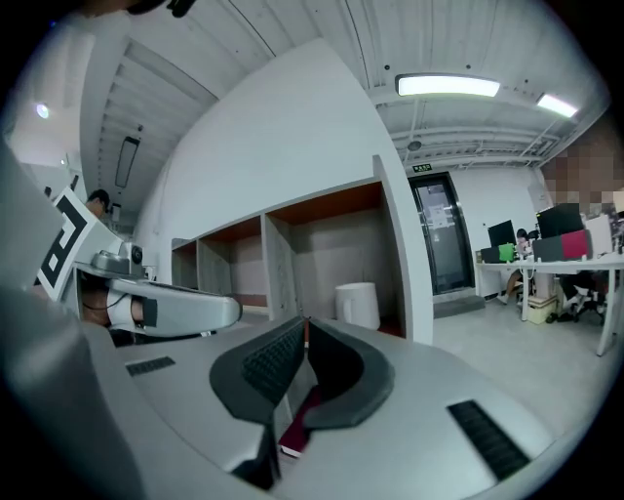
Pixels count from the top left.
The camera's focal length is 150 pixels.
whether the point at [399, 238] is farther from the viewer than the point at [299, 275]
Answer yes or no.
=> No
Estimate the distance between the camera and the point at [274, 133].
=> Approx. 51.5 centimetres
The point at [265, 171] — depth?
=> Approx. 50.4 centimetres
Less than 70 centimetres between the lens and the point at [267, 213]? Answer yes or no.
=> Yes
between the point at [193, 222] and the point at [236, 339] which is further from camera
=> The point at [193, 222]
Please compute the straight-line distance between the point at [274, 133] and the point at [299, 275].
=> Approx. 57.8 centimetres
